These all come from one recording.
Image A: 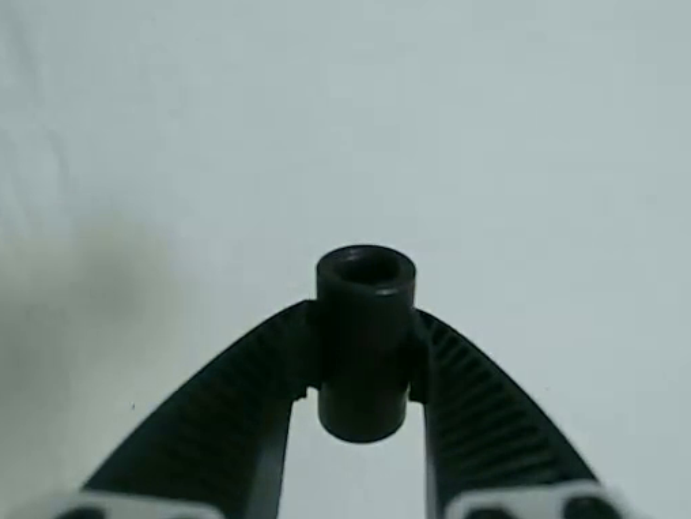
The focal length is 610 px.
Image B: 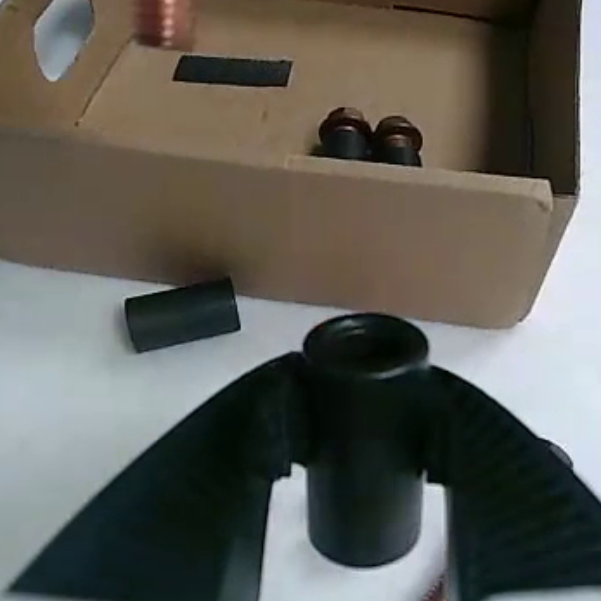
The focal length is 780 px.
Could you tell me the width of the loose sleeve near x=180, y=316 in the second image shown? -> The loose sleeve near x=180, y=316 in the second image shown has a width of 1.8 centimeters.
